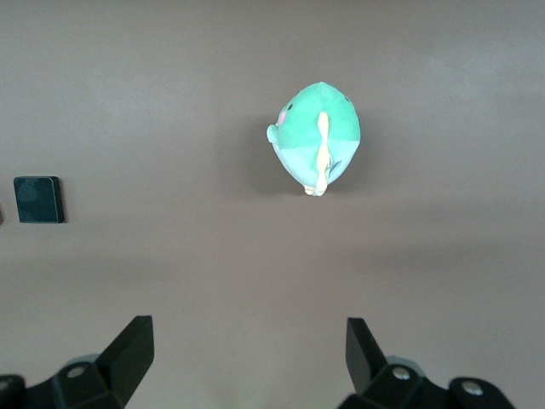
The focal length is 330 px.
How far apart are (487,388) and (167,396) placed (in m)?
0.72

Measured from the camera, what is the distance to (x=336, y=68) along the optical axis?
1.750ft

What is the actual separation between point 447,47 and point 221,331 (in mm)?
635

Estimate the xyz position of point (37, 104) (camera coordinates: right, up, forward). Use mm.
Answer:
(-406, 174, 560)

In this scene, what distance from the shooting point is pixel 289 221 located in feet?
1.93

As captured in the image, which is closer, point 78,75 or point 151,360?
point 151,360

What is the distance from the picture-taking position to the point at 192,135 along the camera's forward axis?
22.15 inches

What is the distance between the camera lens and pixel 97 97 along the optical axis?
1.819 ft

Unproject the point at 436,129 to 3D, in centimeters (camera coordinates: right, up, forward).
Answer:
(27.0, 12.8, 54.7)

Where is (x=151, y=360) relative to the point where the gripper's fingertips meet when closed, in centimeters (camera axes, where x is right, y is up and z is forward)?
(-5.0, -1.6, -0.4)

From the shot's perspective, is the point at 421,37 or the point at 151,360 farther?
the point at 421,37

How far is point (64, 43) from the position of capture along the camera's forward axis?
1.767 feet

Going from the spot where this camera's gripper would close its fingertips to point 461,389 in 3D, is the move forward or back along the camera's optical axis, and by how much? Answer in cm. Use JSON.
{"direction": "back", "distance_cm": 6.8}

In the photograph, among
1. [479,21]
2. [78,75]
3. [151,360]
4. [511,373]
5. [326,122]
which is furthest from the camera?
[511,373]

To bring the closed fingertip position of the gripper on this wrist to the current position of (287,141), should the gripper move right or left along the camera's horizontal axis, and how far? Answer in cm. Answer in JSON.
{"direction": "right", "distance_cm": 2.6}

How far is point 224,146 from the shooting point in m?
0.56

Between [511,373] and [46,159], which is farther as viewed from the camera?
[511,373]

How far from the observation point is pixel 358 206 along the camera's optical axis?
57.8cm

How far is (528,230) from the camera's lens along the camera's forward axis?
576 millimetres

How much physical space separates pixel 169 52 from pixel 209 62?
0.07 metres

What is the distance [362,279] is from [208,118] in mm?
397

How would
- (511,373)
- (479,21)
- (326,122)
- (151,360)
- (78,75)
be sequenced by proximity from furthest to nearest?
1. (511,373)
2. (78,75)
3. (479,21)
4. (326,122)
5. (151,360)

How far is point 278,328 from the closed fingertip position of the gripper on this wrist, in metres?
0.50

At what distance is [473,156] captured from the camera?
1.817ft

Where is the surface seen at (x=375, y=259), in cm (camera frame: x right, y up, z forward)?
(18.3, -9.7, 59.6)

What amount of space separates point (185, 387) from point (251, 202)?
16.03 inches

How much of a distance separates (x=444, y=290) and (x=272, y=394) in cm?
39.1
